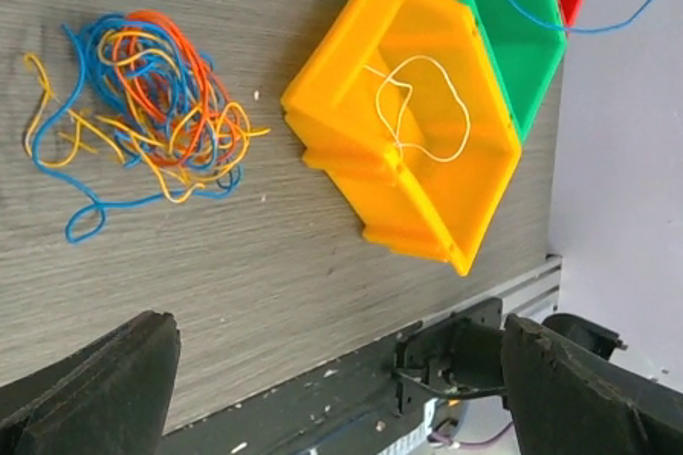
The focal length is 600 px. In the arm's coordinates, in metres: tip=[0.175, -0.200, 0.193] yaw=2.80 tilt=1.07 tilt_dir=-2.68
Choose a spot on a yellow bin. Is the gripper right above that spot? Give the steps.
Yellow bin: at (422, 205)
Where the gripper would land: (9, 246)
Gap right in the image ≈ 0.208 m
Gap up in the image ≈ 0.005 m
Image right, in the arm's axes = (cos(yaw), sin(yaw)) = (cos(2.80), sin(2.80)) = (-0.942, 0.335)
Image up, in the arm's axes = (-sin(yaw), cos(yaw)) = (-0.335, -0.942)
Move = gap right · image right + gap up · image up = 0.208 · (-0.942, 0.335) + 0.005 · (-0.335, -0.942) = (-0.198, 0.065) m
Target = tip + move = (0.175, -0.200) + (-0.198, 0.065) = (-0.023, -0.135) m
Length of the move = √((-0.198)² + 0.065²) = 0.208 m
Lined up (within 0.02 m)? 0.208 ≥ 0.02, so no
